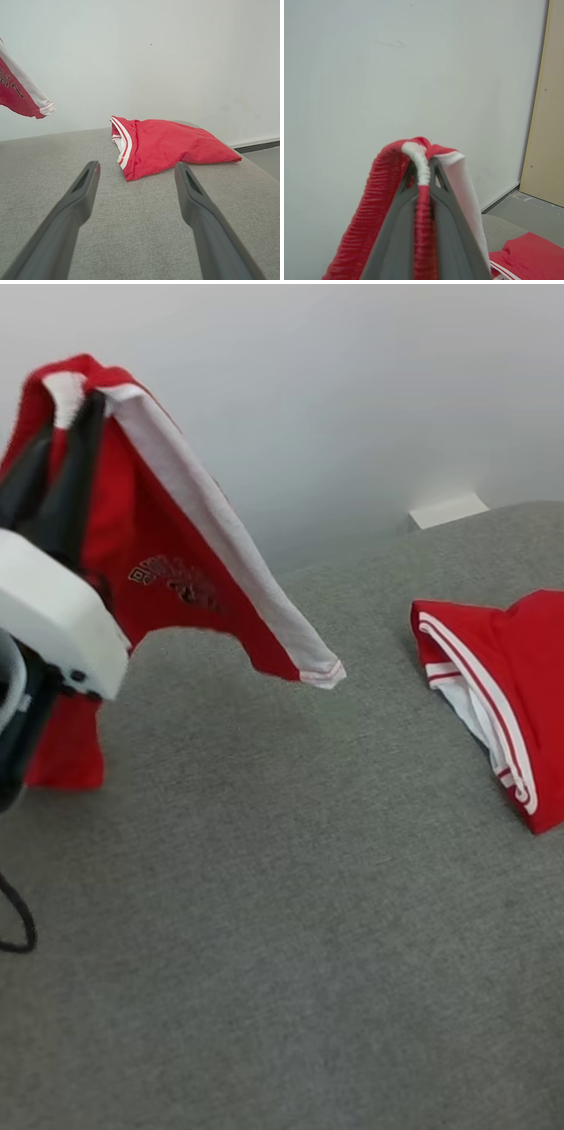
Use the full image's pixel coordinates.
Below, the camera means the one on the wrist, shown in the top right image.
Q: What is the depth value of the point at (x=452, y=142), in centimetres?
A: 73.1 centimetres
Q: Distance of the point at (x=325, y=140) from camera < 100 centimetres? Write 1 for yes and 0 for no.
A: 1
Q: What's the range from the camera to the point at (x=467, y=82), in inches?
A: 27.8 inches
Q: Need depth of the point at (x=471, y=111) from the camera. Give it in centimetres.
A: 76.6 centimetres
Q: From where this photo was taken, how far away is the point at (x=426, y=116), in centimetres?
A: 61.2 centimetres
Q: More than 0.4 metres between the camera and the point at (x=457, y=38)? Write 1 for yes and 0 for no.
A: 1
